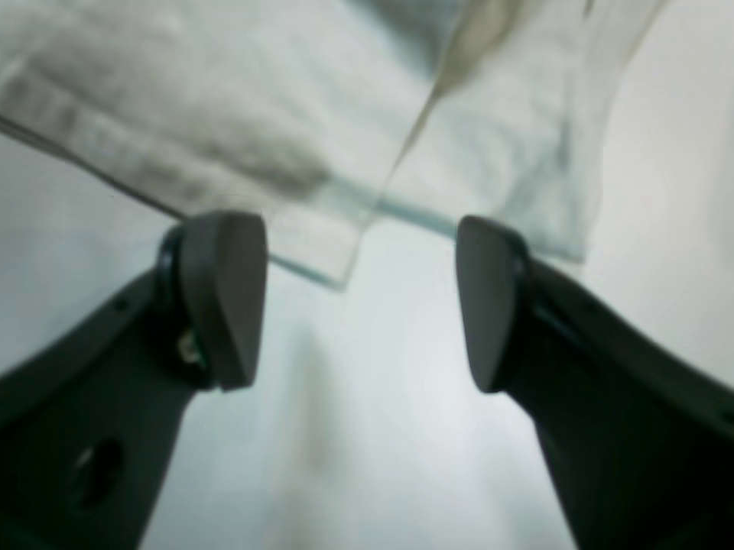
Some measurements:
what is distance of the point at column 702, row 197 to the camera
205 mm
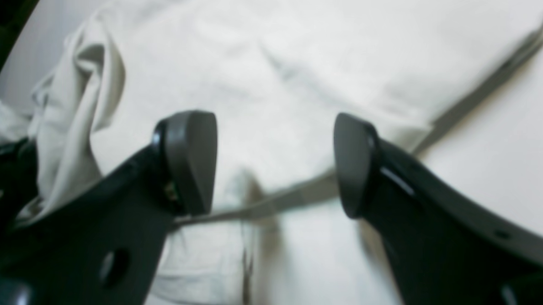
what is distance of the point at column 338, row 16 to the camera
161 mm
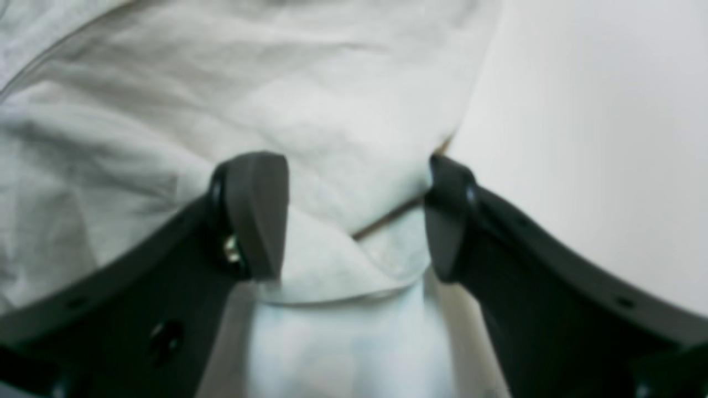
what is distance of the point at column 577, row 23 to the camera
127 mm
